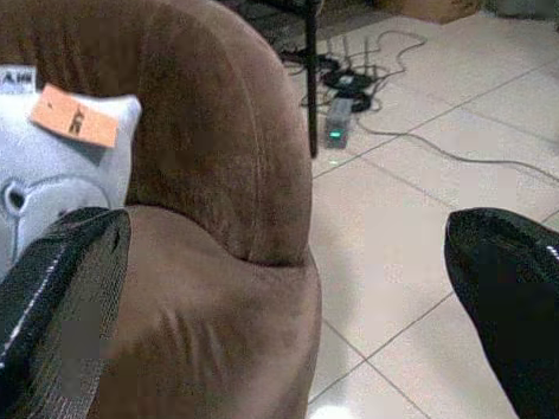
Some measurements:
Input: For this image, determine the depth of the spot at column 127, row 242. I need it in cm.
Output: 10.2 cm
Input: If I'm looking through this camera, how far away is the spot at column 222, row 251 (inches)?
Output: 28.5 in
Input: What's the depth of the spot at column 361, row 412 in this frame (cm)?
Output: 90.9 cm
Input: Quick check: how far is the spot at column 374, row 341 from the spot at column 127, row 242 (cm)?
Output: 98.6 cm
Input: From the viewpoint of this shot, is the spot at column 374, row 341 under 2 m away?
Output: yes
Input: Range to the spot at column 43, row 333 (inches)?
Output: 2.4 in
